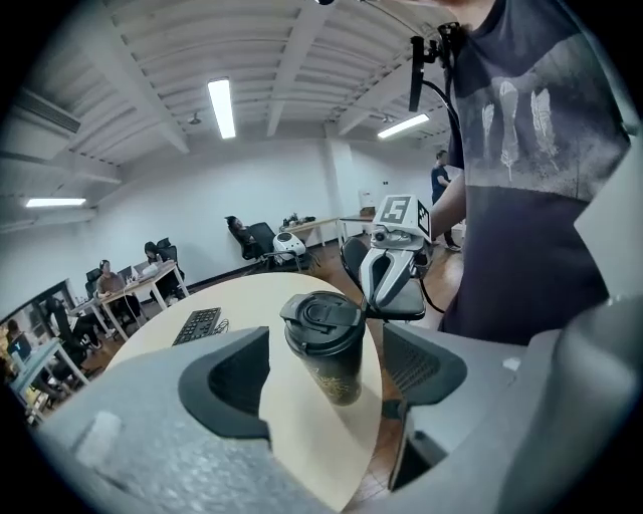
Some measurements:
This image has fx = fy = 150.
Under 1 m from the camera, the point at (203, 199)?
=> no
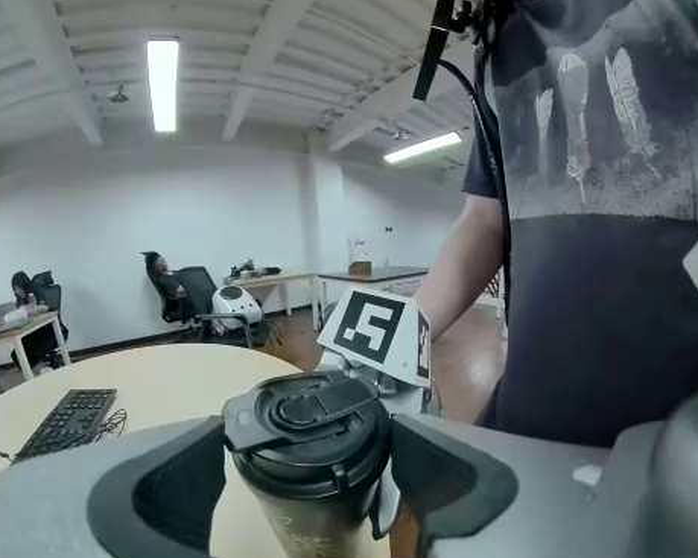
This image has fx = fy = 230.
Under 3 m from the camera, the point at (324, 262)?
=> no
